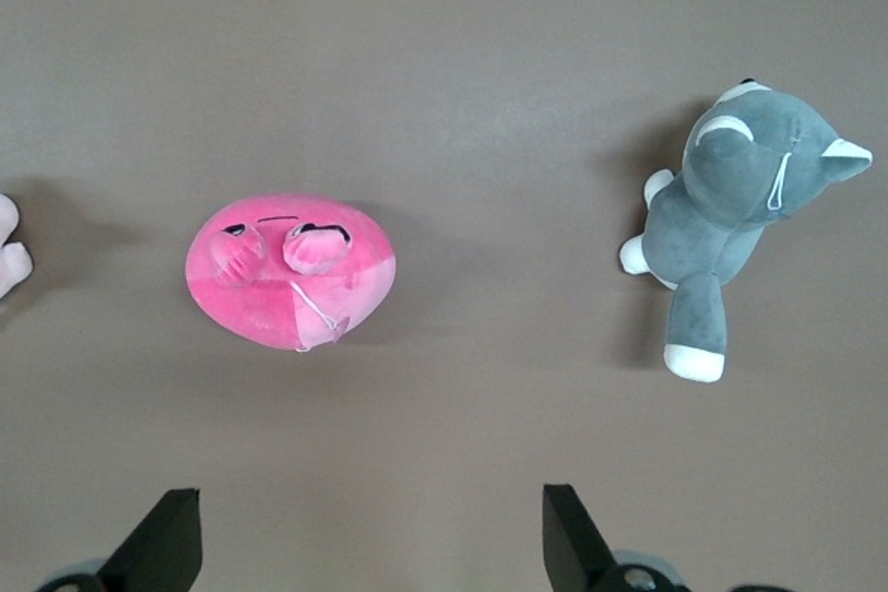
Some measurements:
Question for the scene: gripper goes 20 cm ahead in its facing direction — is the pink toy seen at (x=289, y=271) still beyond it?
Yes
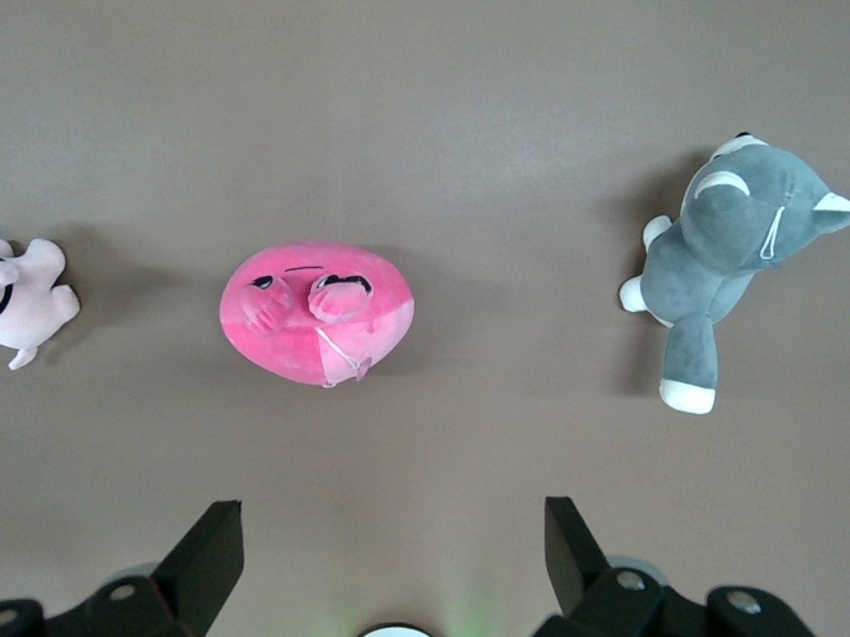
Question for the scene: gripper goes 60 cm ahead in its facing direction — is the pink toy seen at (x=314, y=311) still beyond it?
No
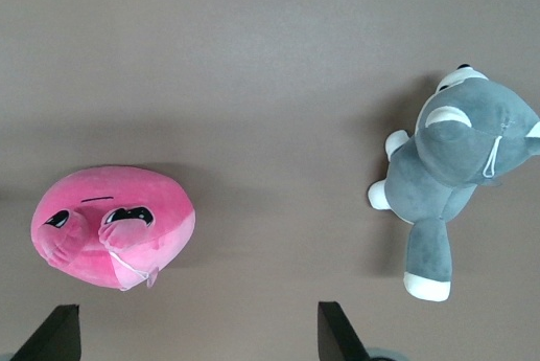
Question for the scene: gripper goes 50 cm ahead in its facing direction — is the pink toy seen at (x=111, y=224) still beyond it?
No
